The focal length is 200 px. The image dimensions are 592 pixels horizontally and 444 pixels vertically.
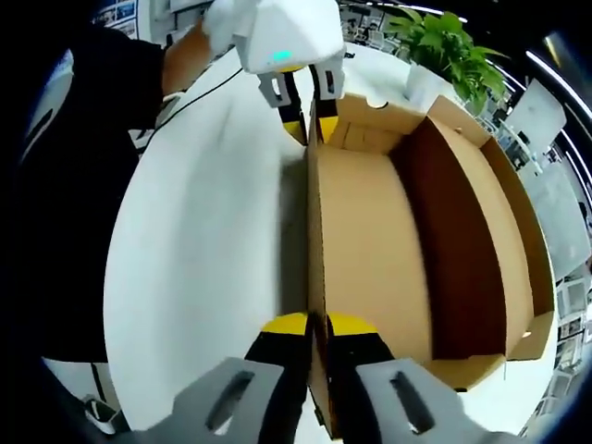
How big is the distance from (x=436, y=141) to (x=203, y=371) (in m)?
0.355

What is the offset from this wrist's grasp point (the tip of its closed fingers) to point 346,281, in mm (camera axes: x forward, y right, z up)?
(53, 25, 1)

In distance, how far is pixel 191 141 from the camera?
0.244 metres

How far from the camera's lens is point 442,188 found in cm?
18.8

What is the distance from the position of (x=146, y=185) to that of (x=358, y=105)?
0.984 feet

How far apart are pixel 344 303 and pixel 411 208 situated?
0.511 ft

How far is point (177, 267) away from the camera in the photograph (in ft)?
0.533

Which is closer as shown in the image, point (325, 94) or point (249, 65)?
point (249, 65)

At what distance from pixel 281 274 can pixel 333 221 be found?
0.261ft

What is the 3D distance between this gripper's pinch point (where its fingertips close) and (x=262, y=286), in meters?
0.068

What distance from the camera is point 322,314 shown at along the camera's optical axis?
0.101 metres

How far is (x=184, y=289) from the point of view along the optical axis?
15.5cm

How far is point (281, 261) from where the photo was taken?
7.19 inches

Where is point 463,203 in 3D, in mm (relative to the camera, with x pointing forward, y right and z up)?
(157, 163, 23)

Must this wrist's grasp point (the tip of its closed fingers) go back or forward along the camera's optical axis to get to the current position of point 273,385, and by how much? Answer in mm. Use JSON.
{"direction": "back", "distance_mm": 81}

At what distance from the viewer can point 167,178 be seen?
0.209 metres

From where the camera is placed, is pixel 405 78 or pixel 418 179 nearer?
pixel 418 179

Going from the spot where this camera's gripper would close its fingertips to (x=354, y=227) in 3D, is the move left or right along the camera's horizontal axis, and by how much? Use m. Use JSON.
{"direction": "right", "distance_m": 0.039}

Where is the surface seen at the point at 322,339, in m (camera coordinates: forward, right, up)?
(0.093, 0.007, -0.062)

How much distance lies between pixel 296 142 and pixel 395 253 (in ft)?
0.652

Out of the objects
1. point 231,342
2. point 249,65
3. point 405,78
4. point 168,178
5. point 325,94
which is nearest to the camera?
point 249,65

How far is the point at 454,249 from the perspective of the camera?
0.554 ft

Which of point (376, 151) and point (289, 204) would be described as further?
point (376, 151)

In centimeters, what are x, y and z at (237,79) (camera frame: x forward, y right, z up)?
(36.9, -18.2, 37.2)

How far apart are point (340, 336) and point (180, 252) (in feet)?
0.574

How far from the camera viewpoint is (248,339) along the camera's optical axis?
145 millimetres

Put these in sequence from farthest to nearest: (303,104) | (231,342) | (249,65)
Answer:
(303,104), (231,342), (249,65)
